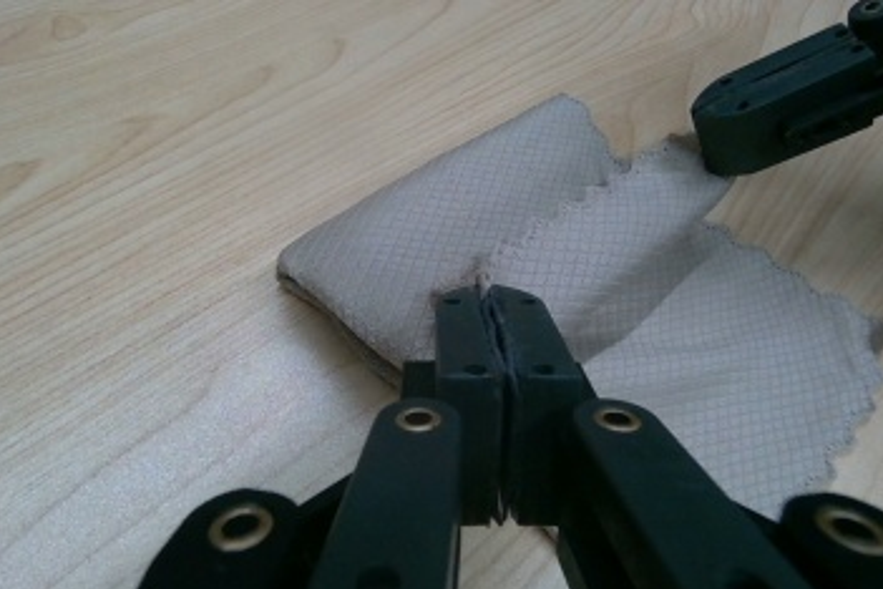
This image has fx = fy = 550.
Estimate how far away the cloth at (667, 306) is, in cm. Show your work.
Real span ≈ 15.9 cm
Edge pixels: (369, 198), (879, 383)
Span in pixels = sqrt((879 - 369)^2 + (383 - 198)^2) = 543 px
Distance = focal length * real span / span in pixels = 550 * 15.9 / 543 = 16.1 cm
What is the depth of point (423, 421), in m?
0.073
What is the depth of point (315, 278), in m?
0.122
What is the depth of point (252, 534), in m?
0.058
